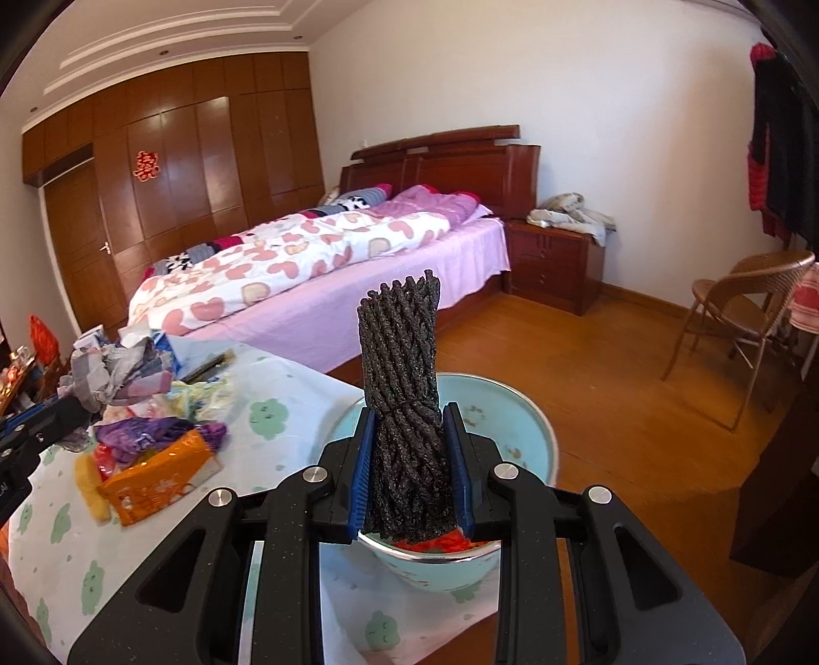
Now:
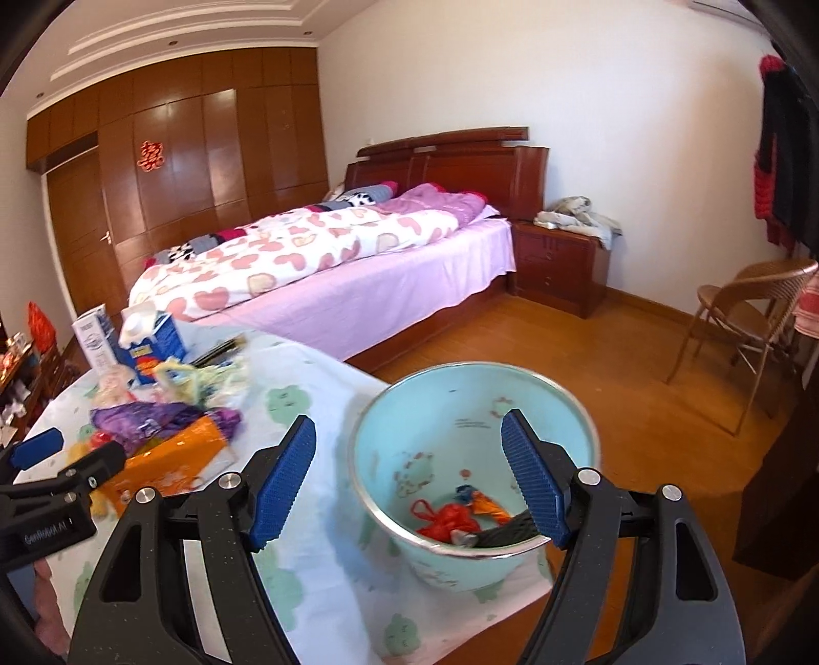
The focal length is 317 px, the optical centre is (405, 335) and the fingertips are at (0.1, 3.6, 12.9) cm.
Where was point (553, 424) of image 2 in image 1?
[518, 431]
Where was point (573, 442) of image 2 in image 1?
[535, 447]
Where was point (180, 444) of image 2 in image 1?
[172, 455]
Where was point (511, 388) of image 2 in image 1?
[479, 397]
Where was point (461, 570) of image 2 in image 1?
[429, 572]
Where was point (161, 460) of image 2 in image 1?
[156, 469]
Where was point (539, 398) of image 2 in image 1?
[505, 406]
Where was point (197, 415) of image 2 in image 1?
[187, 428]
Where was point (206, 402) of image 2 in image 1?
[196, 416]
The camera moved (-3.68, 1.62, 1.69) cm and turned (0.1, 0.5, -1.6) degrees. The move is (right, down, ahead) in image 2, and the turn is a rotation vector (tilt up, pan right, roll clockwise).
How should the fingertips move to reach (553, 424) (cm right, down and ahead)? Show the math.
Match in image 1: (518, 431)
Lens distortion: too large to triangulate
Depth ≈ 30.2 cm
Right of the camera ≈ 15.7 cm
Down from the camera ≈ 9.4 cm
From the fingertips = (right, down, depth) - fingertips = (15.7, 9.4, 30.2) - (0.1, 3.6, 12.9) = (15.6, 5.8, 17.3) cm
If I closed now, would that point be between the fingertips? no
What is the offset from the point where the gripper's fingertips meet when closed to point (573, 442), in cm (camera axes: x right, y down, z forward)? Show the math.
Match in image 1: (535, 447)
Lens distortion: too large to triangulate
Depth ≈ 26.2 cm
Right of the camera ≈ 16.1 cm
Down from the camera ≈ 10.3 cm
From the fingertips = (right, down, depth) - fingertips = (16.1, 10.3, 26.2) - (0.1, 3.6, 12.9) = (16.0, 6.7, 13.3) cm
If I closed now, would that point be between the fingertips? no
